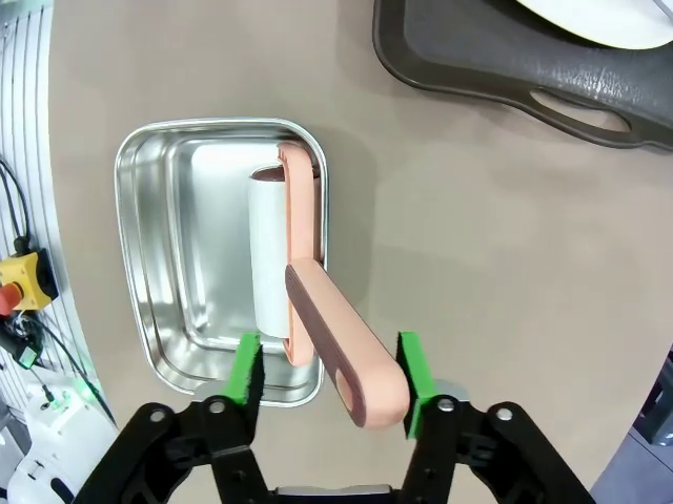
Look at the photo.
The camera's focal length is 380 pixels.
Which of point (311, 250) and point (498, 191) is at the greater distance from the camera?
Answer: point (498, 191)
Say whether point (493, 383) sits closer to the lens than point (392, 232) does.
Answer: no
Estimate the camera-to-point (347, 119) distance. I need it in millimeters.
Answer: 231 mm
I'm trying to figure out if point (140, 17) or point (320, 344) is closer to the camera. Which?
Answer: point (320, 344)
